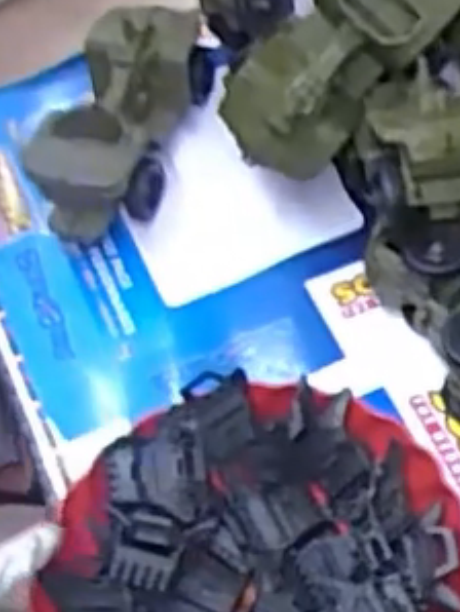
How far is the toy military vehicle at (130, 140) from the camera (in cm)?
85.9
